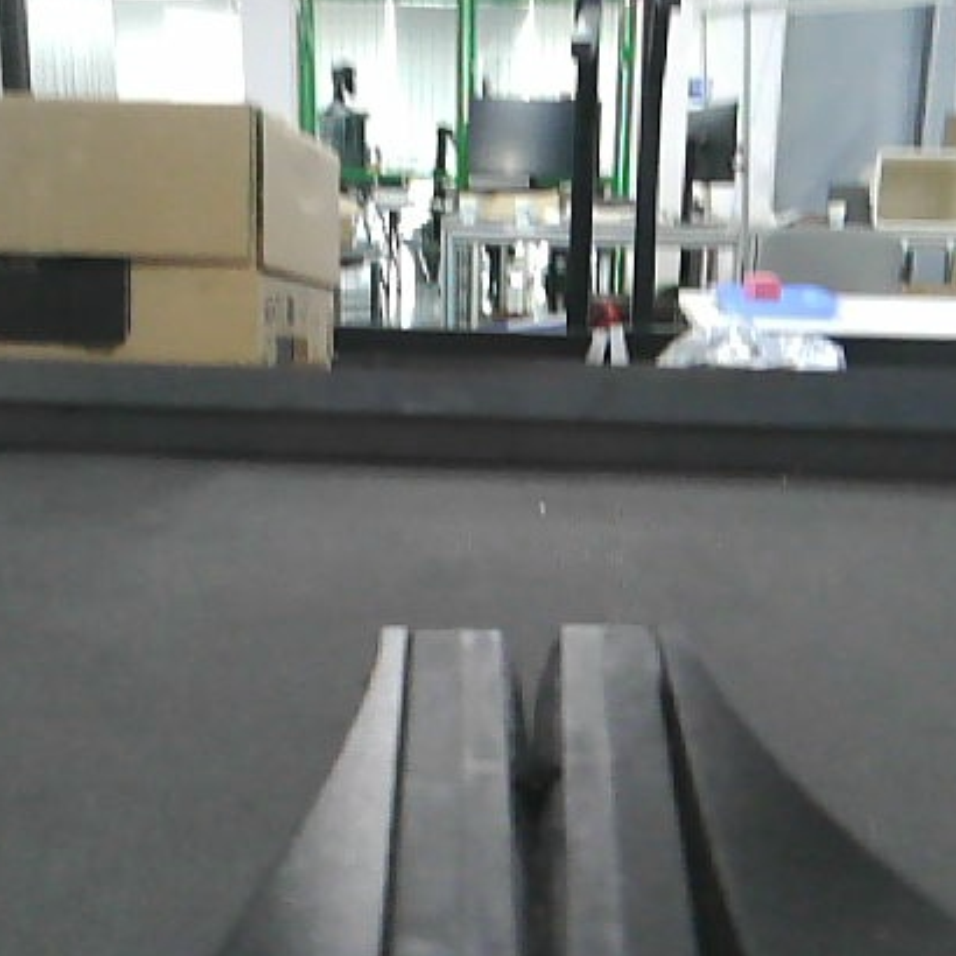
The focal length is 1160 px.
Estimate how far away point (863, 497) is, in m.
0.86
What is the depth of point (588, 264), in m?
1.88
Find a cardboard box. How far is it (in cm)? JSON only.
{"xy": [152, 183], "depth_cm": 94.9}
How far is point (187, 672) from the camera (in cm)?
56.2
